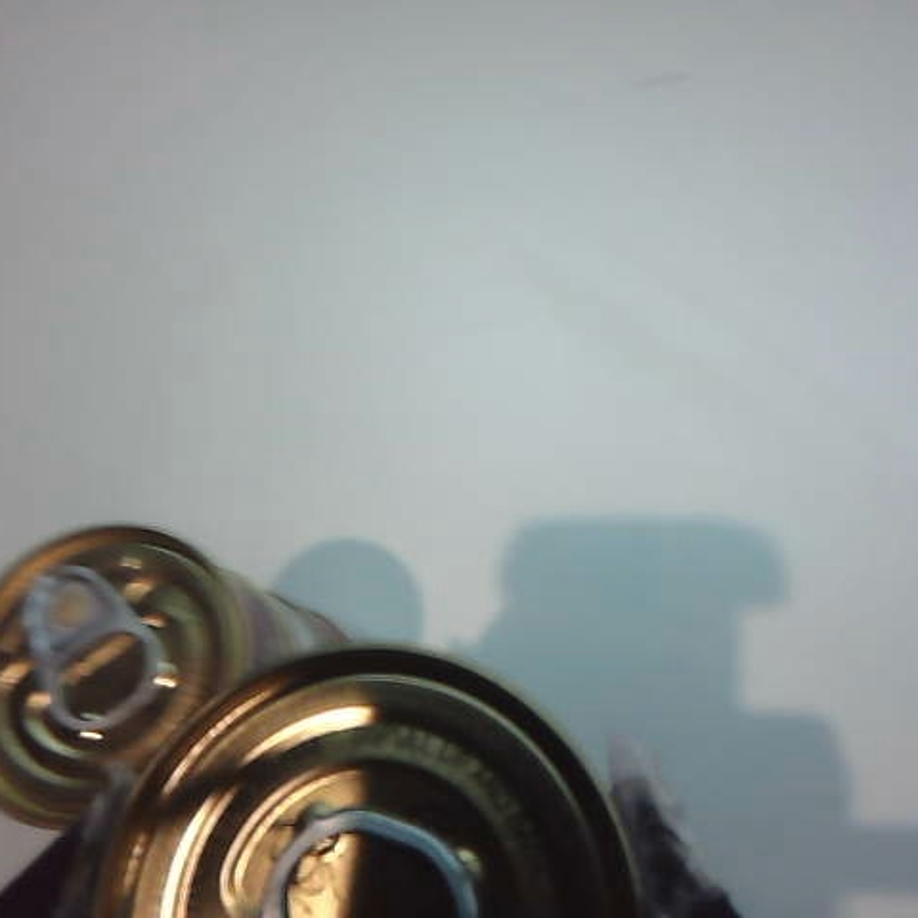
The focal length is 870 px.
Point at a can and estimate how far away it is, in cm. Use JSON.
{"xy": [377, 783], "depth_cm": 9.1}
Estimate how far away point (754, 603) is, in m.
0.28
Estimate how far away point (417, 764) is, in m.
0.09
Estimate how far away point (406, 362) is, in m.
0.33
